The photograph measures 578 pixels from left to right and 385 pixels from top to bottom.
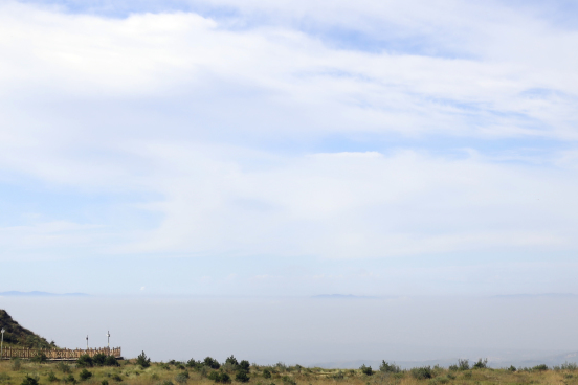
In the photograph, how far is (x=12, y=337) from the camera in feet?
230

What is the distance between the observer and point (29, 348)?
6319 centimetres

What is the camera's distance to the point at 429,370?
4018cm

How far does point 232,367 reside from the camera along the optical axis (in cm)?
4357

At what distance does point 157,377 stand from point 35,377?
9070mm

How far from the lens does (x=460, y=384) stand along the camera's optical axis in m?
33.4

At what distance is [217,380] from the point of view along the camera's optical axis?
37.2m

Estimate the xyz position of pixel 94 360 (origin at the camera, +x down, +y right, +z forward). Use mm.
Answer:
(16977, -19425, 52034)

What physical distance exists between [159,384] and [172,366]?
13.1 metres

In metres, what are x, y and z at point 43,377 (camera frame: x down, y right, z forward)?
(14.59, -19.22, 40.61)

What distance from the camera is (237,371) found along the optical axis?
4059 cm

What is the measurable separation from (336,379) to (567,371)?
707 inches

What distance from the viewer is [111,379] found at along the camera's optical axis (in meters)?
39.4

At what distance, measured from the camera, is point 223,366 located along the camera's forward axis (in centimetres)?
4504

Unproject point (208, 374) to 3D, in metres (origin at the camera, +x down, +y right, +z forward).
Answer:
(14.48, -6.33, 41.00)
